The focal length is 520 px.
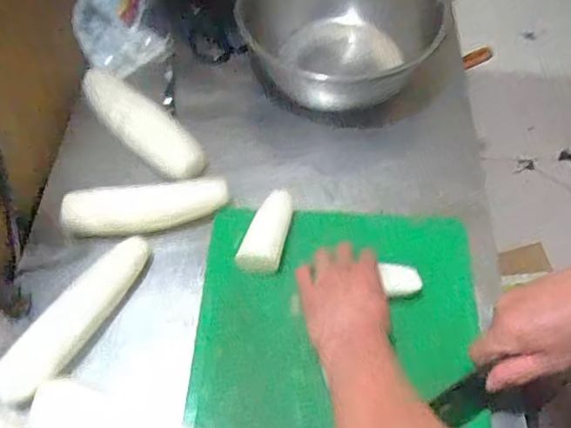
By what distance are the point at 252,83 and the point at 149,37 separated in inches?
7.52

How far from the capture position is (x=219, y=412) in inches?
21.59

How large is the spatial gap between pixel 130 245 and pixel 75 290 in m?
0.084

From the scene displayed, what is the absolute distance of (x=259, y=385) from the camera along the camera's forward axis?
0.571 m

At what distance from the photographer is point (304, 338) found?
60.3 centimetres

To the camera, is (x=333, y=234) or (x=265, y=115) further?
(x=265, y=115)

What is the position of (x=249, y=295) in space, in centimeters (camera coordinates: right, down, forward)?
(-4.3, 9.8, 62.5)

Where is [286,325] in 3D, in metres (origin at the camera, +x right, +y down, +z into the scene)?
(0.002, 0.131, 0.610)

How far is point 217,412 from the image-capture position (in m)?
0.548

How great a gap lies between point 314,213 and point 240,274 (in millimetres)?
126

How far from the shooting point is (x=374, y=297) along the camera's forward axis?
50.7cm

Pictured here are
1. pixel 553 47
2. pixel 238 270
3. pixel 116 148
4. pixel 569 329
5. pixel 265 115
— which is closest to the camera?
pixel 569 329

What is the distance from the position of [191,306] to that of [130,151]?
23.9 centimetres

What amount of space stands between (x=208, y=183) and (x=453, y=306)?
35.7cm

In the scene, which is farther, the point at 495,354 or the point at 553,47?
the point at 553,47

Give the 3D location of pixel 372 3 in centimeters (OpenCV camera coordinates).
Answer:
(14.9, -35.8, 88.6)

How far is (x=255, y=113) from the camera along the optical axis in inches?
31.92

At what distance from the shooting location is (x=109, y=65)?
80.7cm

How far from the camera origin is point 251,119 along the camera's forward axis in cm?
80.4

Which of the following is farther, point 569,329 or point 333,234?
point 333,234

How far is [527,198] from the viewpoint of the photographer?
5.127 ft

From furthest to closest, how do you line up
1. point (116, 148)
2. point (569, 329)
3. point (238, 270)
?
point (116, 148)
point (238, 270)
point (569, 329)

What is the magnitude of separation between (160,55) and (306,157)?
30.5 cm
